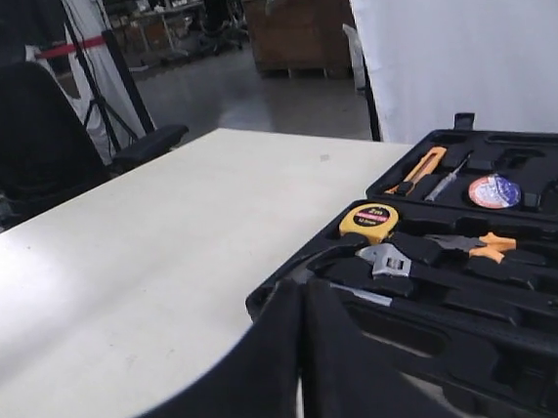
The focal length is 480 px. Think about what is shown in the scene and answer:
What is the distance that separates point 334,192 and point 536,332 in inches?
14.30

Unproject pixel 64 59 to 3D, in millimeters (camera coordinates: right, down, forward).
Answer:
(-1461, -1022, 3312)

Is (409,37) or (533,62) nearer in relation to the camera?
(533,62)

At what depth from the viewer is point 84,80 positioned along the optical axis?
11.173ft

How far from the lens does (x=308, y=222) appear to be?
0.613m

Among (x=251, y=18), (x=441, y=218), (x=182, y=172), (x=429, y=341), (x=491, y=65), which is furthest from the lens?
(x=251, y=18)

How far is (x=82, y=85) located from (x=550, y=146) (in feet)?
11.089

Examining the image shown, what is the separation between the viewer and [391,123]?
128.9 centimetres

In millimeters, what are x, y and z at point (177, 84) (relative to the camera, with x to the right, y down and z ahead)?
(-1179, -1449, 5598)

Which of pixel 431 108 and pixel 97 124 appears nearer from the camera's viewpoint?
pixel 431 108

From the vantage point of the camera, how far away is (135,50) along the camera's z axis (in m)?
5.823

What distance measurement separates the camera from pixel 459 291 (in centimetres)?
39.5

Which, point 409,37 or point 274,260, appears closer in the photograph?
point 274,260

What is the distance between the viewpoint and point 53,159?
4.532 ft

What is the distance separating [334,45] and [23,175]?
346.9 cm

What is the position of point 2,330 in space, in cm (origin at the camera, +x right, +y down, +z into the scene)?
(-30.6, 13.4, 55.0)

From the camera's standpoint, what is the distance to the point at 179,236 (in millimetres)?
660

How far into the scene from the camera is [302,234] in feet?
1.925

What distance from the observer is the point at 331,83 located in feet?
14.561

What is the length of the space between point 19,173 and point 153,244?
2.912 feet

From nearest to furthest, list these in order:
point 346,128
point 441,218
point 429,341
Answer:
point 429,341
point 441,218
point 346,128

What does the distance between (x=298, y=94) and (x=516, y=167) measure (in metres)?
3.857

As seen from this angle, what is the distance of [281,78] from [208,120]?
1.332 m
